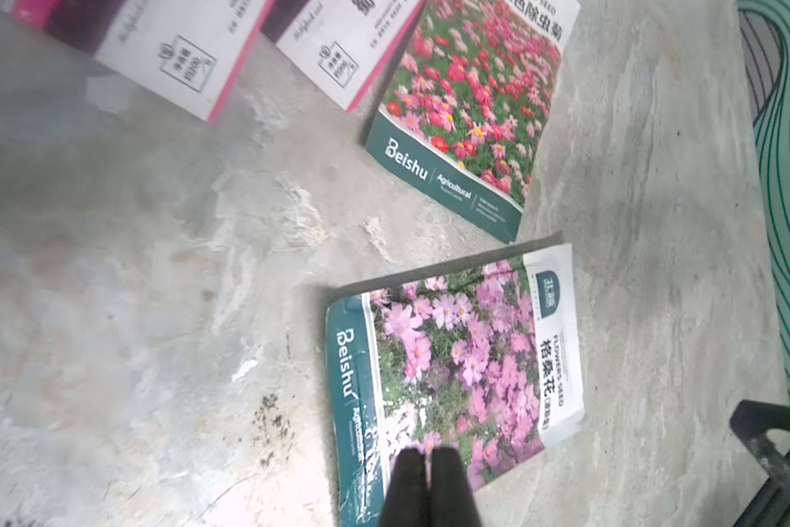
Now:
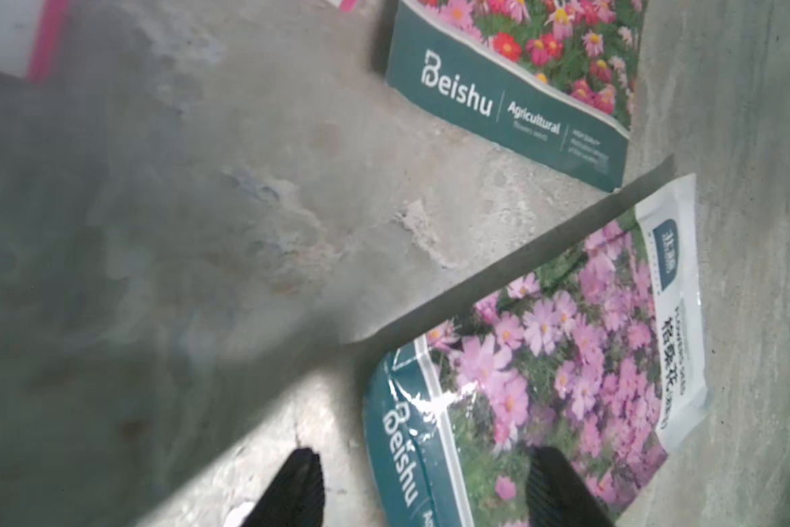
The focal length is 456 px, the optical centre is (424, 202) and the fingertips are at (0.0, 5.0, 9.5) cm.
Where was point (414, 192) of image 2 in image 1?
[374, 213]
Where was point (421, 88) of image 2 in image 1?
[385, 157]
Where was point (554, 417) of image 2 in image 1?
[449, 375]
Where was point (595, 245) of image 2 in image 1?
[490, 272]
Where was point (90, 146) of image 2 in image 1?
[220, 154]
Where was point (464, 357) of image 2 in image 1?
[391, 313]
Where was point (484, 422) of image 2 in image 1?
[399, 359]
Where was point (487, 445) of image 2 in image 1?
[400, 375]
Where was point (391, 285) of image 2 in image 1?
[353, 261]
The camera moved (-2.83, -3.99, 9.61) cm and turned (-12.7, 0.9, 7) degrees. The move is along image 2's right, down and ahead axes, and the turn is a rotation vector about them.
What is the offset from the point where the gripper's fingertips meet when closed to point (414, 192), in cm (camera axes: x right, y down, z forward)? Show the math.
Match in image 1: (374, 213)
Lens distortion: small
Without the rotation = (374, 213) rotated by (12.7, -0.9, -7) degrees = (361, 118)
Disparity in y = 118 - 192 = -74 px
Pixels from centre = 118 - 202 = -84 px
Depth = (focal length * move down - pixels from centre * move ahead) / disparity = (456 * (-3.99) - (-84) * 9.61) / (-74) = (-1819.44 - (-807.24)) / (-74) = -1012.2 / (-74) = 13.7 cm
Right of the camera = (x - centre x) * depth / focal length = (414 - 424) * 13.7 / 456 = -0.3 cm
Down from the camera = (y - centre y) * depth / focal length = (192 - 202) * 13.7 / 456 = -0.3 cm
From the fingertips = (right, down, depth) - fingertips = (-0.3, -0.3, 13.7) - (0.0, 5.0, 9.5) = (-0.3, -5.3, 4.2) cm
Would closing now pinch that exact spot? no
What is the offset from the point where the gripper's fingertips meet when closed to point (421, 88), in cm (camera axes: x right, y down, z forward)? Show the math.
Match in image 1: (385, 157)
Lens distortion: small
Without the rotation = (385, 157) rotated by (12.7, -0.9, -7) degrees = (364, 57)
Disparity in x = 364 - 421 = -57 px
Pixels from centre = 364 - 424 = -60 px
Depth = (focal length * move right - pixels from centre * move ahead) / disparity = (456 * (-2.83) - (-60) * 9.61) / (-57) = (-1290.48 - (-576.6)) / (-57) = -713.88 / (-57) = 12.5 cm
Right of the camera ~ -0.1 cm
Down from the camera ~ -2.9 cm
From the fingertips = (right, down, depth) - fingertips = (-0.1, -2.9, 12.5) - (0.0, 5.0, 9.5) = (-0.1, -7.9, 3.0) cm
Would closing now pinch that exact spot? no
